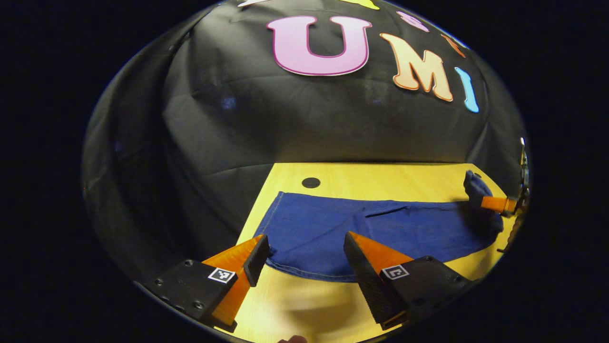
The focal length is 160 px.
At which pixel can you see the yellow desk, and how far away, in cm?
(371, 178), 43.9 cm

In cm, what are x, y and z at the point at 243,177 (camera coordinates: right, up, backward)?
(-24.2, -1.5, -56.4)

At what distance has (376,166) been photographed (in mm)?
497

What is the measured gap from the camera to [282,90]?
0.381 meters

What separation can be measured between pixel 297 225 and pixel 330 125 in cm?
34.0

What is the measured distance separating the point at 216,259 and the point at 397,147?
59.0cm

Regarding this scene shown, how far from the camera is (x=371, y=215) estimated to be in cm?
28.3

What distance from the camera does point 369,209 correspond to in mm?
309

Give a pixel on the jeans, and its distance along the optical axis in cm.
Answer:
[342,228], 27.0 cm

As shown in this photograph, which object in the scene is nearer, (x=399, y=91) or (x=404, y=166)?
(x=399, y=91)

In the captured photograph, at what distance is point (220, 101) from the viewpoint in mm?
392

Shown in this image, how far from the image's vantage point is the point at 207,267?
6.4 centimetres

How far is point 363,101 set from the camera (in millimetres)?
385

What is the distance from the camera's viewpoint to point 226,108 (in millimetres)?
410

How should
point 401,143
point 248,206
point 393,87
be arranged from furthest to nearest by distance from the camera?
point 248,206 > point 401,143 > point 393,87

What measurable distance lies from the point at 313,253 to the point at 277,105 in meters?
0.441

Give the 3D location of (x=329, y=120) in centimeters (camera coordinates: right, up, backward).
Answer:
(7.7, 18.9, -43.5)

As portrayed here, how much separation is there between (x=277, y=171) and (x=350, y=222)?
317 millimetres

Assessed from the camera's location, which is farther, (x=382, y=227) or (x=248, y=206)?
(x=248, y=206)
